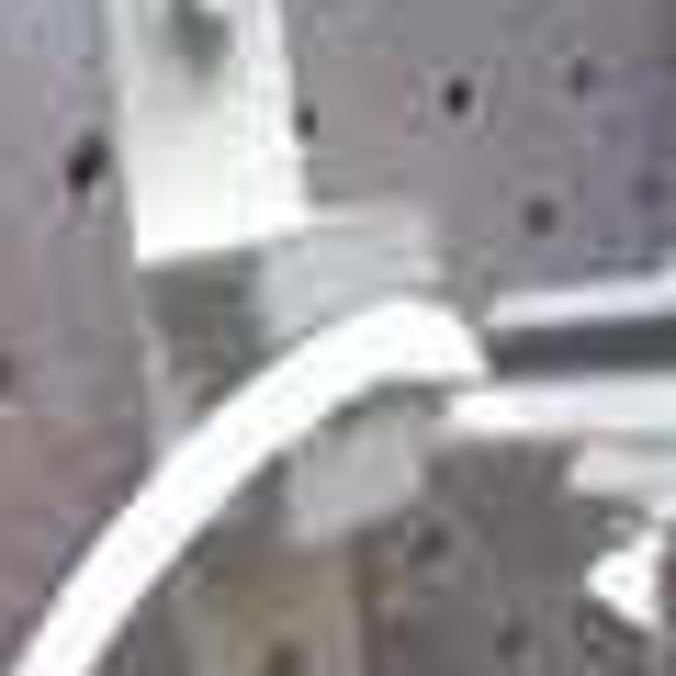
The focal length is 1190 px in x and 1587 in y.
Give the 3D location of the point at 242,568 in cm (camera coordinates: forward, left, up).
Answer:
(16.1, 1.3, -2.4)

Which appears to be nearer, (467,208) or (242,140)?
(242,140)

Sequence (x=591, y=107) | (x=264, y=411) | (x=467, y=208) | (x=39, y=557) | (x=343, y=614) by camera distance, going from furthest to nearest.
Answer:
(x=591, y=107) > (x=467, y=208) > (x=343, y=614) > (x=39, y=557) > (x=264, y=411)

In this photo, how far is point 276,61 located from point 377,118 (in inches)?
0.91

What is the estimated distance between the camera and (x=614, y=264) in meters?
0.22

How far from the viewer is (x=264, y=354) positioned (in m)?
0.13

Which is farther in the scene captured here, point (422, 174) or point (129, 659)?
point (422, 174)

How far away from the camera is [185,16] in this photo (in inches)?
6.16

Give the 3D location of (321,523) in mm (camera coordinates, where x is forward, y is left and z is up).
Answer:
(137, 2, -16)

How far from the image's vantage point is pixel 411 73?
189 millimetres

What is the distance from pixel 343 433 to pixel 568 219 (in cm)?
8.9

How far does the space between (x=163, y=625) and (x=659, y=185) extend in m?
0.13

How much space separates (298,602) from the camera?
0.17 metres

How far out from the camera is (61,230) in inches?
5.80

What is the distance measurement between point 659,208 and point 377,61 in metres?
0.08

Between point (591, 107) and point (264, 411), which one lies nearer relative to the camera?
point (264, 411)

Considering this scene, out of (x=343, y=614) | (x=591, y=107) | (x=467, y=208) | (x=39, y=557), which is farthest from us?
(x=591, y=107)

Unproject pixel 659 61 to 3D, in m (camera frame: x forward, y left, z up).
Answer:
(0.237, -0.066, 0.043)

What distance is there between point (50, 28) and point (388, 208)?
4.6 centimetres

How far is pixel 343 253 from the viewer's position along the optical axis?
0.14m

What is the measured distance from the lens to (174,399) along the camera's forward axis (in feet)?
0.51

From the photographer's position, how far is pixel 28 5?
0.14 meters
